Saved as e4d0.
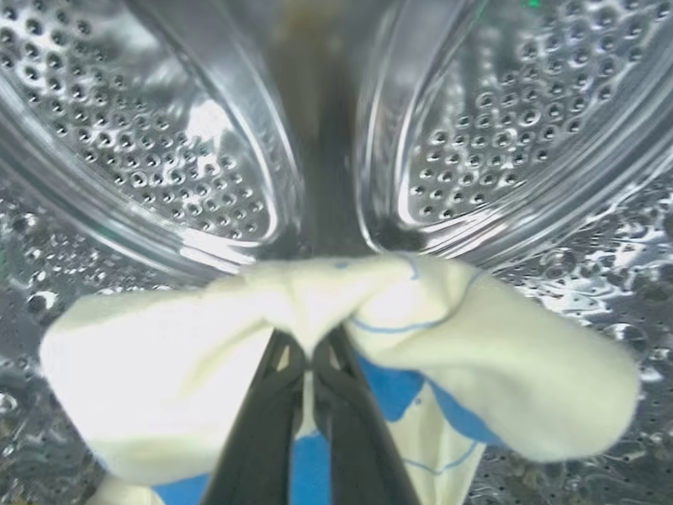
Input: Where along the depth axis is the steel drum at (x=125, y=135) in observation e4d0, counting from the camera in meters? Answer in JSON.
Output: {"result_m": 0.288}
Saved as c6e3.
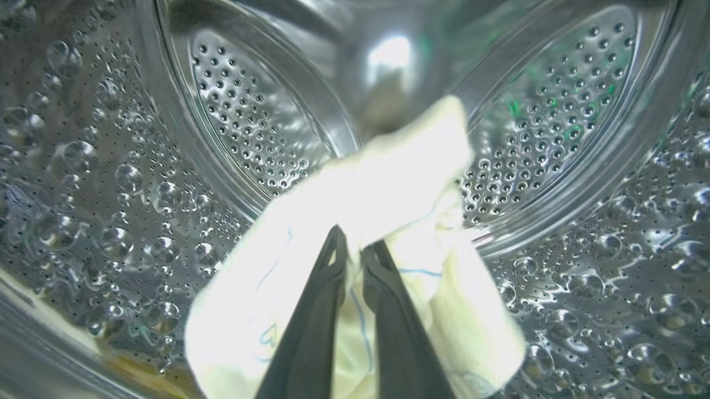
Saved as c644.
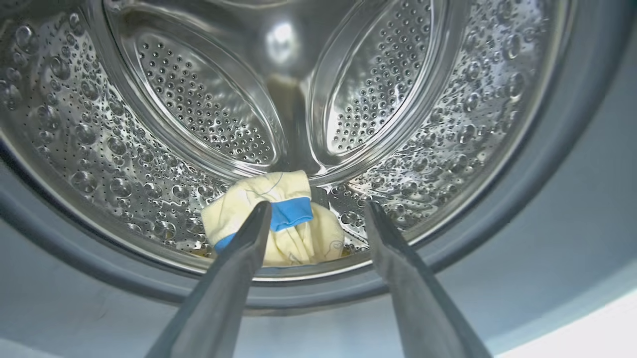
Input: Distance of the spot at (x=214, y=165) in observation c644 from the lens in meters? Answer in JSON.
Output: {"result_m": 0.445}
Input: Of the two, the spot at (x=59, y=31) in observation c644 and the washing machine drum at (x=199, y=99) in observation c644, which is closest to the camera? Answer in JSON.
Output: {"result": "spot at (x=59, y=31) in observation c644"}
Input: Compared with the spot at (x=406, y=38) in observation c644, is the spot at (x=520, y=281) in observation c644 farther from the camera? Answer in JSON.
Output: {"result": false}
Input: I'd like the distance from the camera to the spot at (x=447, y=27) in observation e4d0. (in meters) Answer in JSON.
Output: {"result_m": 0.264}
